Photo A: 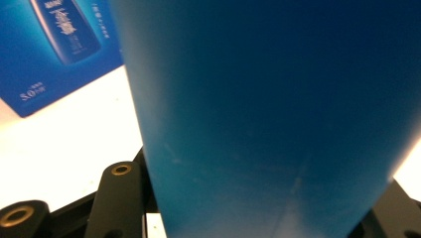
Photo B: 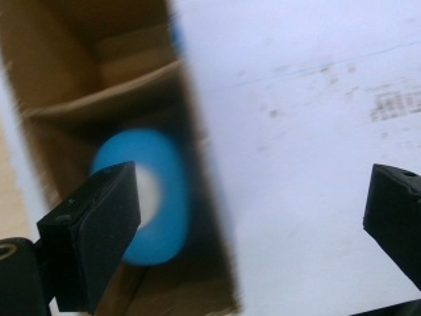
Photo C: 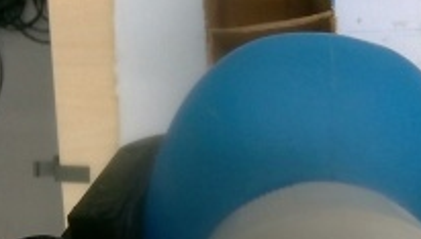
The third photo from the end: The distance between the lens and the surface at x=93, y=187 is 0.249 m.
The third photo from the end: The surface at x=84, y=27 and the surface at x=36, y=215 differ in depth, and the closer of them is the surface at x=36, y=215.
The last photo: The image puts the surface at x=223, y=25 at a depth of 0.503 m.
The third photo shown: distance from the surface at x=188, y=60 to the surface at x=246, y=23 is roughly 0.078 m
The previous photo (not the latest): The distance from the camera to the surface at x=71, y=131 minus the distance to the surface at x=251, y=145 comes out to -0.116 m.
